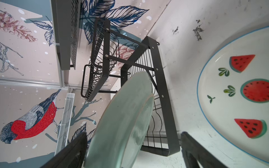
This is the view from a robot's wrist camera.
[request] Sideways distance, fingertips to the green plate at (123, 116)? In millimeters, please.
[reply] Roughly 10 mm left for the green plate at (123, 116).
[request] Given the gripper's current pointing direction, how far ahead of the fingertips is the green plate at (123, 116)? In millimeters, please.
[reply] 14 mm more.
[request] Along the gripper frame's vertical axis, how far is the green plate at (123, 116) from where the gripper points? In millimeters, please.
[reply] 11 mm up relative to the gripper axis.
